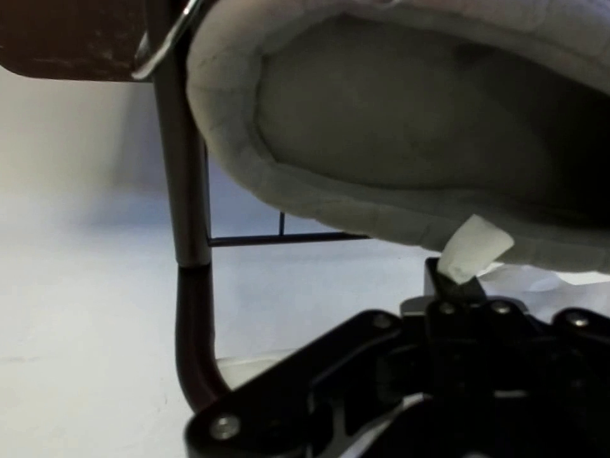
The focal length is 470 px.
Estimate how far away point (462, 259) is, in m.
0.152
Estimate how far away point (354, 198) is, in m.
0.153
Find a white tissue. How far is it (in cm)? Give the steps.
Location: (473, 249)
Opposite edges: (446, 276), (496, 226)
Apparent size = √((496 - 446)² + (276 - 226)²) = 71 px
Physical size ≈ 2.4 cm
Depth = focal length × physical size / apparent size = 470 × 2.4 / 71 = 15.9 cm
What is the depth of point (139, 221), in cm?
61.7
